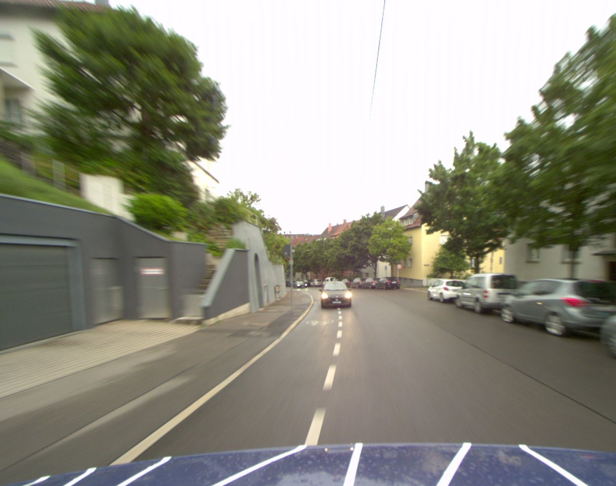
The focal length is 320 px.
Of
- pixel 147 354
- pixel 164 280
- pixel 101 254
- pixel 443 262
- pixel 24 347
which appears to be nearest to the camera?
pixel 147 354

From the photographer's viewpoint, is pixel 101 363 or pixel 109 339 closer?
pixel 101 363

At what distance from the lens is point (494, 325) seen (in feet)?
33.1

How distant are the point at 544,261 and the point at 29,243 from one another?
22776 millimetres

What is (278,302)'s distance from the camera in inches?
859

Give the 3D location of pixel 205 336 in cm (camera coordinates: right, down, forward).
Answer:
(-282, 270, 940)

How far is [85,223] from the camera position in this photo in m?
9.88

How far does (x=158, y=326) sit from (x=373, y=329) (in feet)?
22.1

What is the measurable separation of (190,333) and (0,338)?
3788 mm

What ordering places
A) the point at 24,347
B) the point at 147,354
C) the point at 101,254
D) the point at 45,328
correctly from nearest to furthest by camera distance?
the point at 147,354 < the point at 24,347 < the point at 45,328 < the point at 101,254

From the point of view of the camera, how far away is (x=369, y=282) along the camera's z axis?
134 ft

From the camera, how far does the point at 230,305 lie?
483 inches

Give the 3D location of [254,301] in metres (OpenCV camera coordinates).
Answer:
(-2.35, 2.77, 15.22)

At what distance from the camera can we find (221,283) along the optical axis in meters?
11.6

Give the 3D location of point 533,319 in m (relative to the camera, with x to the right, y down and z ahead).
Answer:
(6.78, 2.24, 8.44)

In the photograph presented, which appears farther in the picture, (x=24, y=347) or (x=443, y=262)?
(x=443, y=262)

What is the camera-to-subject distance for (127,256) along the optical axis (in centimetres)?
1085

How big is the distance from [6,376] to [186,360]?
2.73 metres

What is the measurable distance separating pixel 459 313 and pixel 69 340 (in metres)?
13.8

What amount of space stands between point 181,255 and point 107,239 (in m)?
1.94

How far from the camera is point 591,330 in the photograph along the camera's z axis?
6637 millimetres

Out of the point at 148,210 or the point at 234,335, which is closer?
the point at 234,335

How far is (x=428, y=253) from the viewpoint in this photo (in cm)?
3695
